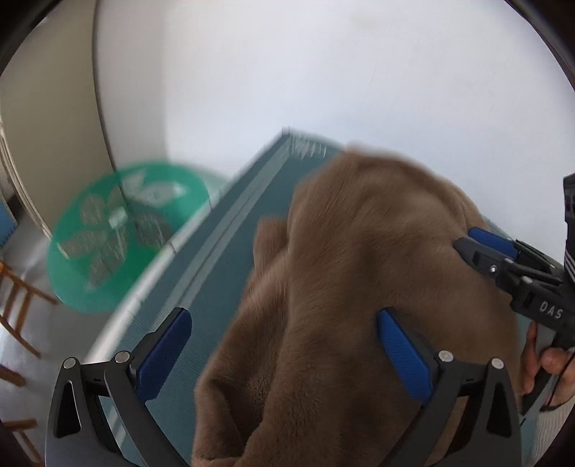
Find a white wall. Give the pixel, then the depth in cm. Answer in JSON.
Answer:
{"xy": [323, 72], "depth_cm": 32.0}

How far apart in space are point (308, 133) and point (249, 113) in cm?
14.0

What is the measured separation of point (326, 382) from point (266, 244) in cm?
10.7

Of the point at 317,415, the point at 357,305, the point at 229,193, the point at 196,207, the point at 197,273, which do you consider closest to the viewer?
the point at 317,415

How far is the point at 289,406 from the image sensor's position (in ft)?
0.252

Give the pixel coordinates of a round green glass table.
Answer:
(126,234)

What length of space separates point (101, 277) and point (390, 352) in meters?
0.441

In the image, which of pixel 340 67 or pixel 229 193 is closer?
pixel 229 193

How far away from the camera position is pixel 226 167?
0.544 metres

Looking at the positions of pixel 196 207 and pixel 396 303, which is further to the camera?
pixel 196 207

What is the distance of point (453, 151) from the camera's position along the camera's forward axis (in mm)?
339

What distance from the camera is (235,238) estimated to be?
20.0cm

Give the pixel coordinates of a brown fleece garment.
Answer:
(352, 287)

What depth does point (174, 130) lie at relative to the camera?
49.2cm

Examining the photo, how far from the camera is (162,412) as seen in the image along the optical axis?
9.4 cm

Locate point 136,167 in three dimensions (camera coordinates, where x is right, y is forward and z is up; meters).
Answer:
(-0.423, 0.500, 0.216)

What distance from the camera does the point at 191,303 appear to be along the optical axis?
0.497 feet

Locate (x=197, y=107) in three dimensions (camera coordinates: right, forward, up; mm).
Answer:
(-213, 433, 329)

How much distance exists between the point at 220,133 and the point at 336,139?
0.905 feet

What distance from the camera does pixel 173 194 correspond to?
1.485 feet
